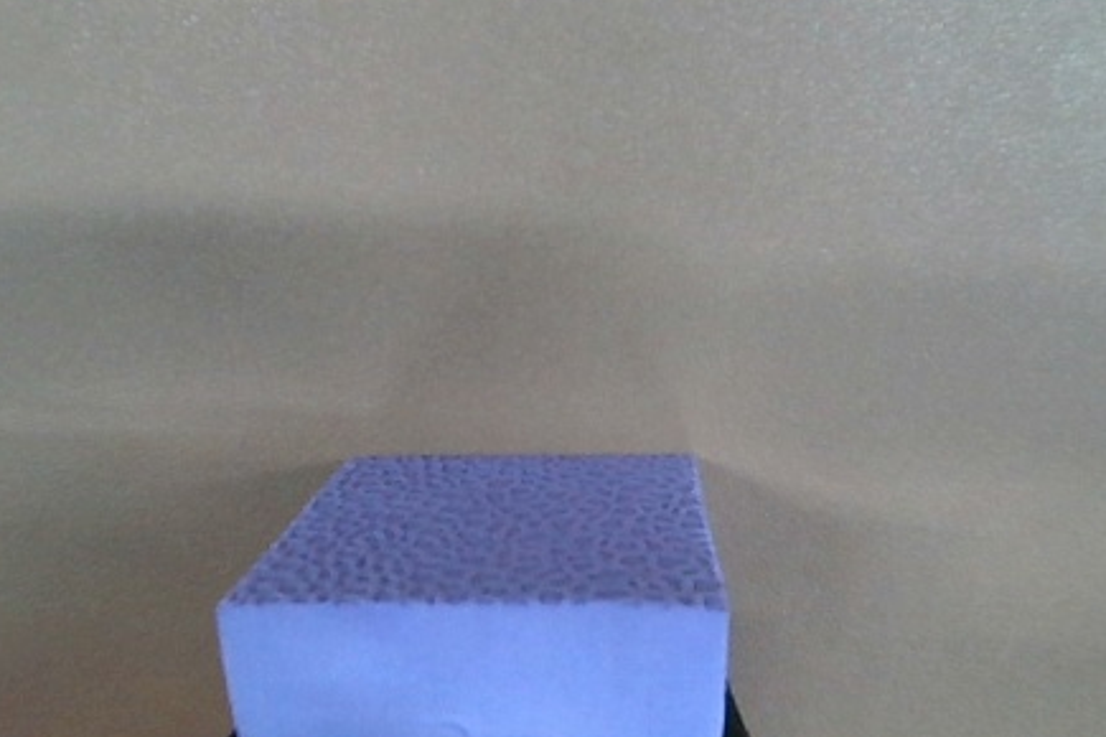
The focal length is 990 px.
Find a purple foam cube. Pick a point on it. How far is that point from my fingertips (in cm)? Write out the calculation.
Where the fingertips would meet: at (503, 689), depth: about 16.4 cm
Purple foam cube: at (464, 613), depth: about 11.1 cm
Ahead = object depth - fingertip depth = 11.1 - 16.4 = -5.3 cm
Right of the fingertips: about -0.1 cm
Down from the fingertips: about -2.8 cm
Straight-line distance = sqrt(ahead^2 + right^2 + down^2) = sqrt((-5.3)^2 + (-0.1)^2 + (-2.8)^2) = 6.0 cm
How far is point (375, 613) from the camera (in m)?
0.111
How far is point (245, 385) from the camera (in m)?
0.172
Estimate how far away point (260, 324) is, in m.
0.170
